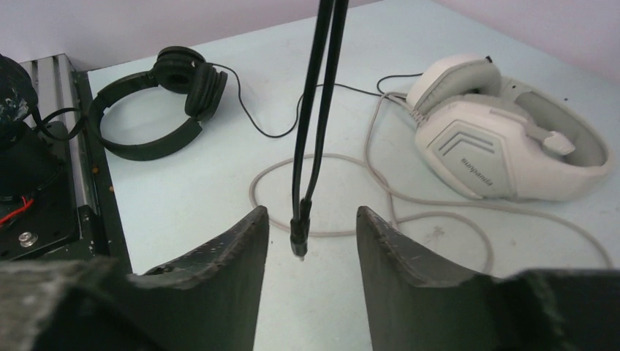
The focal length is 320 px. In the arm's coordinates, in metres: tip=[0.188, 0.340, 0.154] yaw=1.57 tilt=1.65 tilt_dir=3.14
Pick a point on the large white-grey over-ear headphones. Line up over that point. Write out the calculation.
Large white-grey over-ear headphones: pixel (509, 146)
Going straight down, the gripper lands at: (313, 320)
Offset right in the image ≈ 0.173 m
Offset up in the image ≈ 0.117 m
Image right, in the arm's axes = (cos(yaw), sin(yaw)) = (cos(1.57), sin(1.57)) = (0.001, 1.000)
Image up, in the arm's axes = (-sin(yaw), cos(yaw)) = (-1.000, 0.001)
Move = offset right × image right + offset up × image up = 0.173 × (0.001, 1.000) + 0.117 × (-1.000, 0.001) = (-0.117, 0.173) m
Target = tip + move = (0.188, 0.340) + (-0.117, 0.173) = (0.071, 0.513) m
Distance to move = √((-0.117)² + 0.173²) = 0.209 m
Lined up before moving (within 0.02 m)? 0.209 ≥ 0.02, so no
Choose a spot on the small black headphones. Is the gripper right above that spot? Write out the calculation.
Small black headphones: pixel (181, 72)
Going straight down, the gripper lands at: (313, 320)
Offset right in the image ≈ -0.173 m
Offset up in the image ≈ 0.295 m
Image right, in the arm's axes = (cos(yaw), sin(yaw)) = (cos(1.57), sin(1.57)) = (0.001, 1.000)
Image up, in the arm's axes = (-sin(yaw), cos(yaw)) = (-1.000, 0.001)
Move = offset right × image right + offset up × image up = -0.173 × (0.001, 1.000) + 0.295 × (-1.000, 0.001) = (-0.295, -0.173) m
Target = tip + move = (0.188, 0.340) + (-0.295, -0.173) = (-0.107, 0.167) m
Distance to move = √((-0.295)² + (-0.173)²) = 0.342 m
Lined up (within 0.02 m)? 0.342 ≥ 0.02, so no
